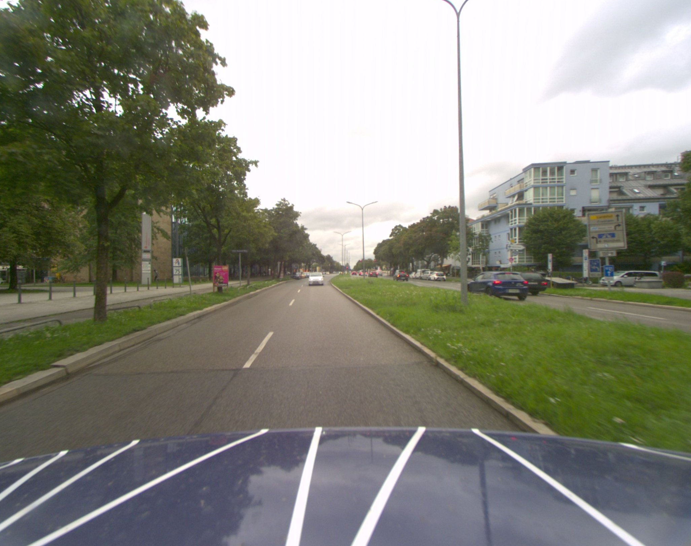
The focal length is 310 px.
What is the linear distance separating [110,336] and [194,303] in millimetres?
5869

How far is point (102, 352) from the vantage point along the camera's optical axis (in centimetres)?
583

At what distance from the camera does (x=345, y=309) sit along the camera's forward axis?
13483 mm

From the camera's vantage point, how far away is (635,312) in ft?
42.4

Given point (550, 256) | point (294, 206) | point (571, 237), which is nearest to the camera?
point (550, 256)

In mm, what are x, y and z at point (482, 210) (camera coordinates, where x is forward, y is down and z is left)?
(61958, -12003, -26110)

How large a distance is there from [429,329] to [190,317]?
25.8 feet

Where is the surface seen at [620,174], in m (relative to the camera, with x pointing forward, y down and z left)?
(49.09, -14.50, -40.20)

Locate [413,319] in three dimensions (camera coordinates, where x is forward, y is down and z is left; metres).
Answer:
(8.56, 1.27, -1.79)

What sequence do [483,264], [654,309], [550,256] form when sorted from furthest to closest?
[483,264] → [550,256] → [654,309]

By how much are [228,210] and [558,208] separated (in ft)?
139

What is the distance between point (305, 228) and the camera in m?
51.5

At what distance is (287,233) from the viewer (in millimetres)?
47451

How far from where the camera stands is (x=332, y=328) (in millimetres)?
9047

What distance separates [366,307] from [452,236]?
4904 centimetres

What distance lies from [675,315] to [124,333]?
18381 mm

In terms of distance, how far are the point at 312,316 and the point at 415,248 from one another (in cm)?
5463

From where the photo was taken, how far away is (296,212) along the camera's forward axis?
50.3 metres

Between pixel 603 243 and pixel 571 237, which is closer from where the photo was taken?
pixel 603 243

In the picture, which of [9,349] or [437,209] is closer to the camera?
[9,349]

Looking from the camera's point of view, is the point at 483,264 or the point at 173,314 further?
the point at 483,264

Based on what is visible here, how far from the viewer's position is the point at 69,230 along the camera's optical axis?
2135 centimetres

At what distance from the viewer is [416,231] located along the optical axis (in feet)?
208
